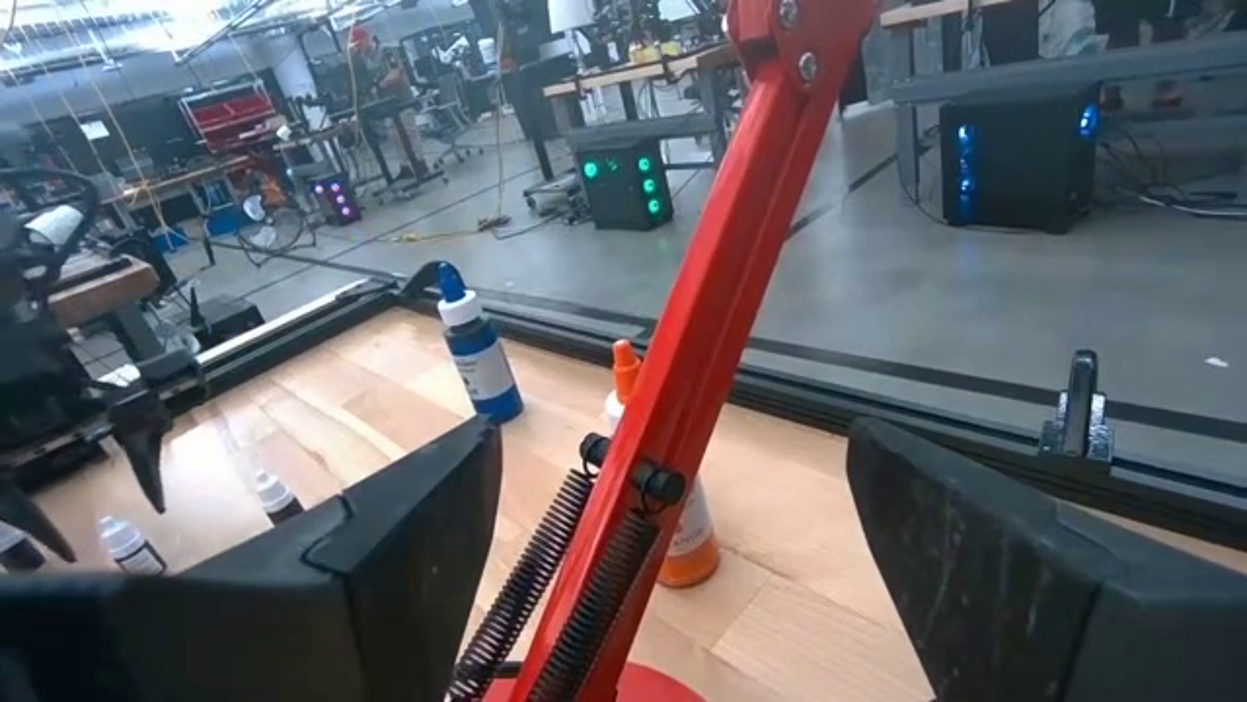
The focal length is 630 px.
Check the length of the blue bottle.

11.8 centimetres.

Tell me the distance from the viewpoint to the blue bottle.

42.9 centimetres.

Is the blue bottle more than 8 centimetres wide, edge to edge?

No.

